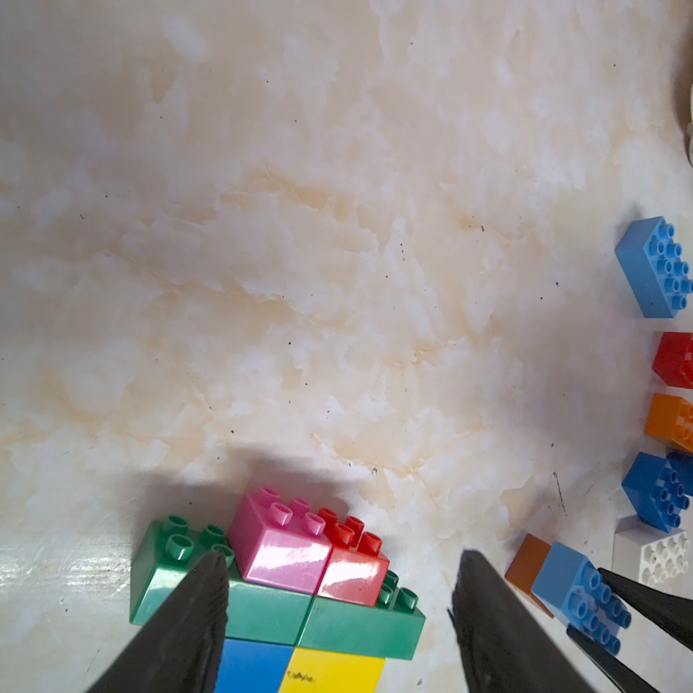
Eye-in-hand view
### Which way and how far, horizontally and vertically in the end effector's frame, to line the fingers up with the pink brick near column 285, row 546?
1.9 cm to the left, 4.3 cm down

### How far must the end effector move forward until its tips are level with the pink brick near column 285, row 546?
4.3 cm

